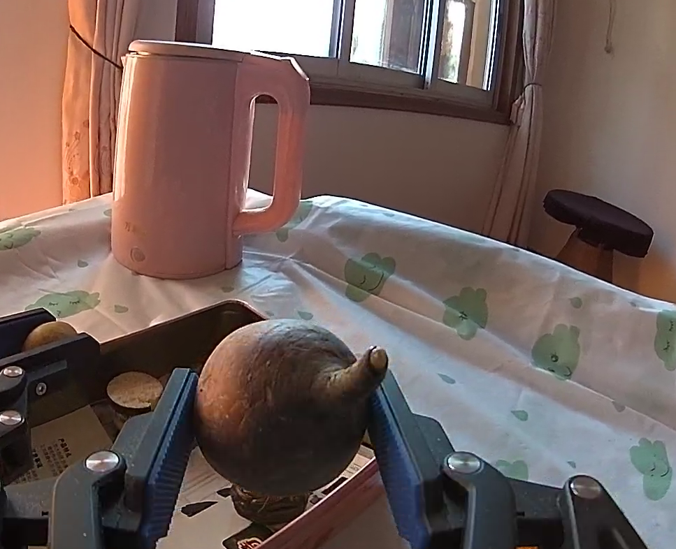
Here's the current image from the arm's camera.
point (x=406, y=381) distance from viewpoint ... 29.5 centimeters
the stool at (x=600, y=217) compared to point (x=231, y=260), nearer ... Point (x=231, y=260)
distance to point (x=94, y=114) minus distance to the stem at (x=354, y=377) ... 68.3 centimeters
